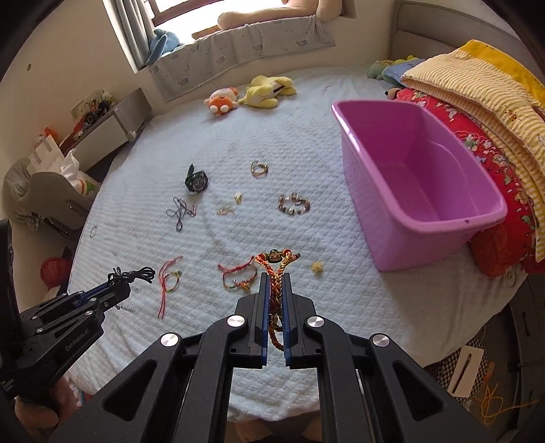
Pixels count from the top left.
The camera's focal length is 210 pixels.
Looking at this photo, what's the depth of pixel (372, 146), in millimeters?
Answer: It's about 459 mm away.
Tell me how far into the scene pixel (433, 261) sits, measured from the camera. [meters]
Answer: Depth: 0.322 m.
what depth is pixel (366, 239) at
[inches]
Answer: Approximately 15.3 in.
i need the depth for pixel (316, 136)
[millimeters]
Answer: 610 mm or so.
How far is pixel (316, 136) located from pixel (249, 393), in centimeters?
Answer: Somewhere around 69.2 cm.
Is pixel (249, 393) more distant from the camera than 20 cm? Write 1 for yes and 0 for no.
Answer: 1
